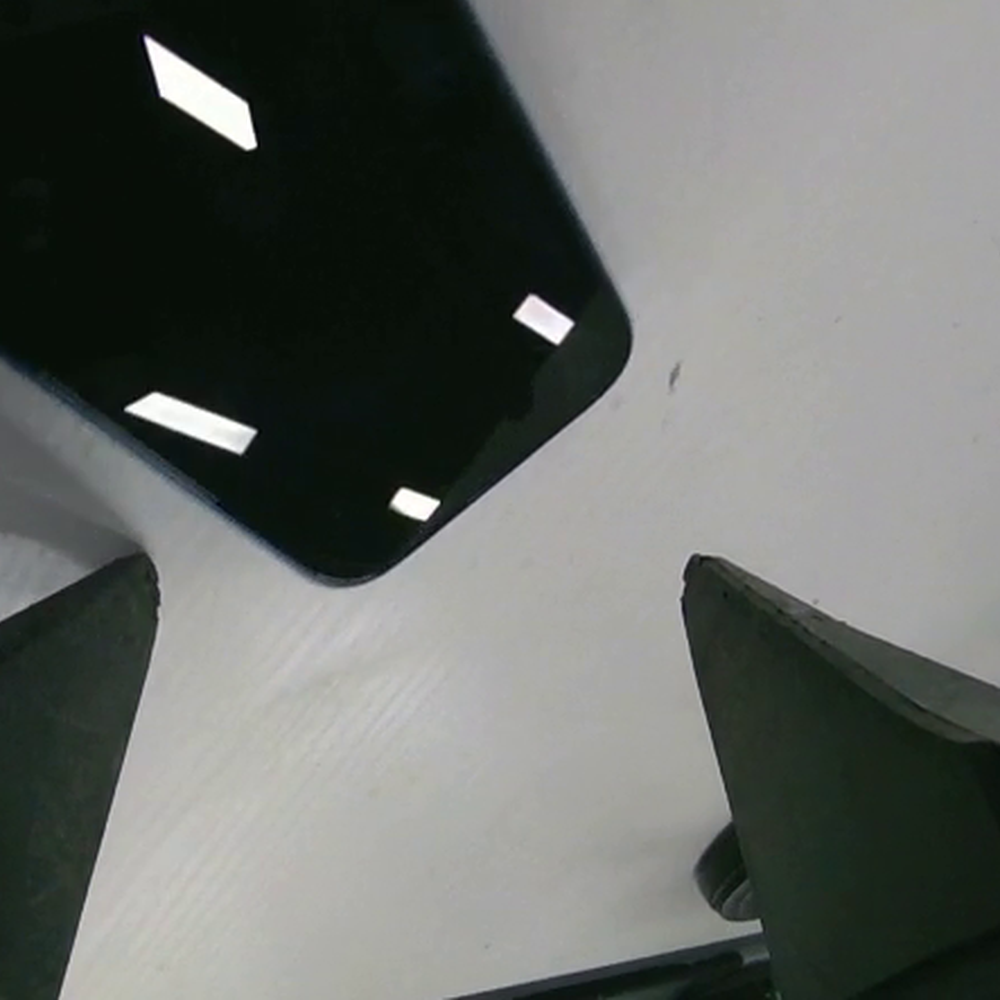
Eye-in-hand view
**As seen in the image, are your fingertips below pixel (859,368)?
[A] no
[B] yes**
[B] yes

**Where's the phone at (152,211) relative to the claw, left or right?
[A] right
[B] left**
[B] left

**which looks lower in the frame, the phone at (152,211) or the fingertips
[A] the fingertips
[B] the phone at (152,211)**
[A] the fingertips

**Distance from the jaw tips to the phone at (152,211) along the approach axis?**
1.2 centimeters

